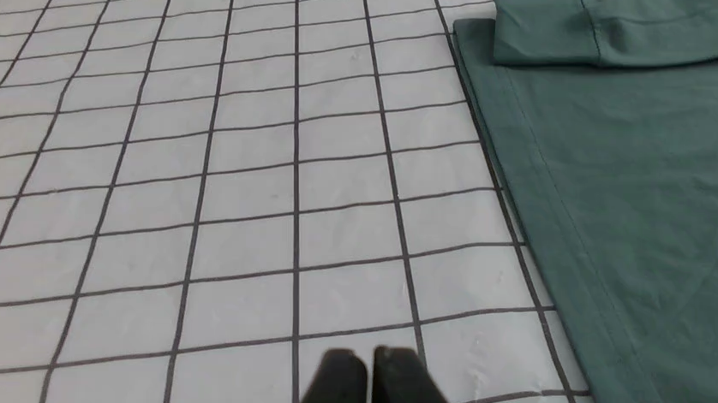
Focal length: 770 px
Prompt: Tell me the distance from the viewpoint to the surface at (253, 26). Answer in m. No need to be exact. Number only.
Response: 0.53

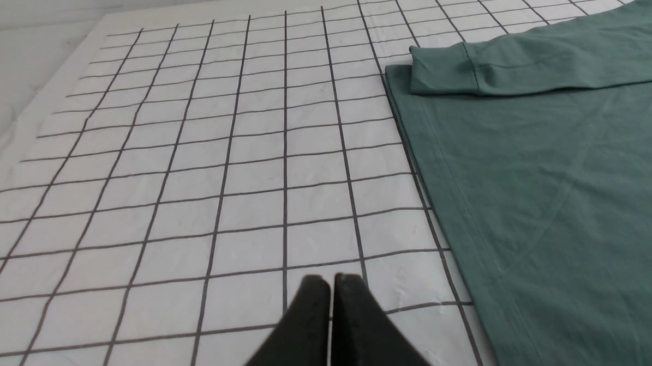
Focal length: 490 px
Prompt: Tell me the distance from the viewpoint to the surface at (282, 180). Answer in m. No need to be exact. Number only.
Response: 0.37

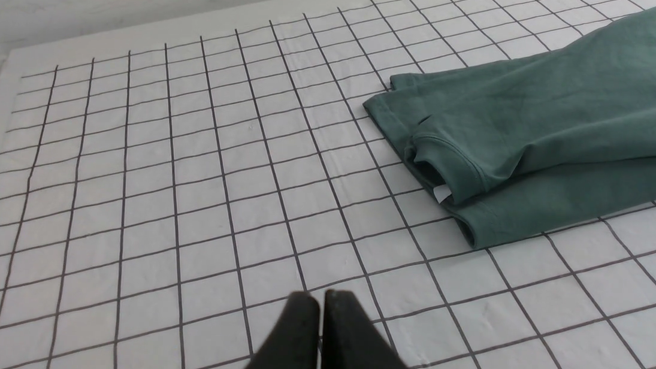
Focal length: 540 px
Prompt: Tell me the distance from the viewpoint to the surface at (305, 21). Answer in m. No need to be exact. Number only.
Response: 0.74

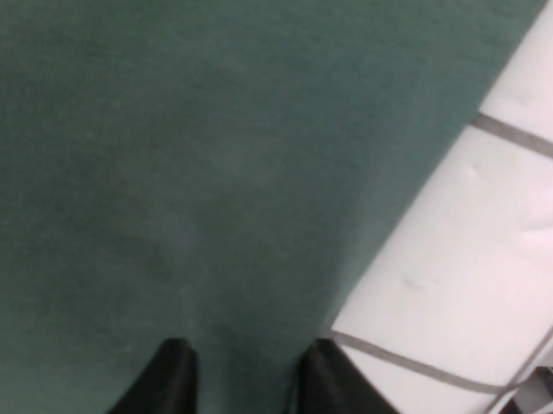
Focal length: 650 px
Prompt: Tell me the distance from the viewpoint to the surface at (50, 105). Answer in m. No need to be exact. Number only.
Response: 0.10

